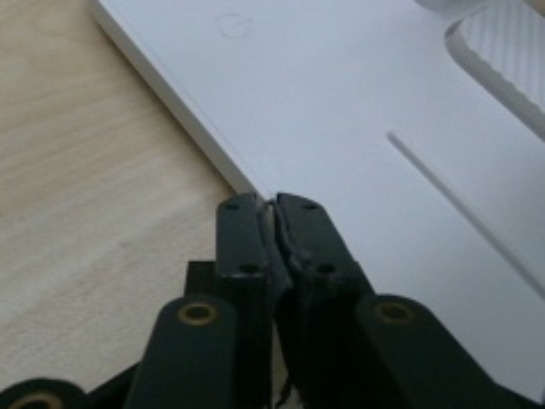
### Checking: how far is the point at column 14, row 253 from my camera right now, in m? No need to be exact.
0.10

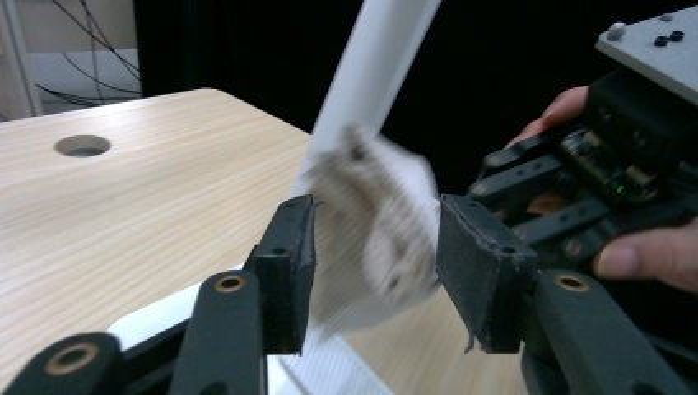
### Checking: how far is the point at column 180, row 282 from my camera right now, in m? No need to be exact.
0.27

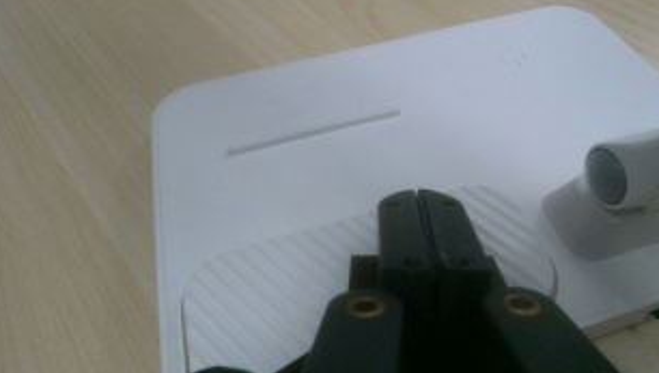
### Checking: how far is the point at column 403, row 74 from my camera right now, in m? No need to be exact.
0.17

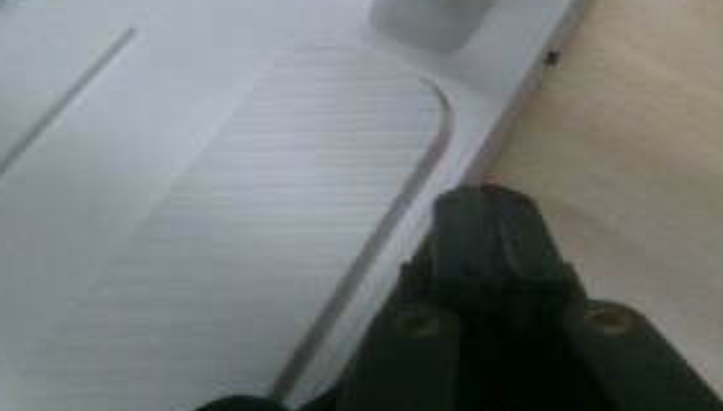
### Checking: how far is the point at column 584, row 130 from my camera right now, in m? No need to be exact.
0.12

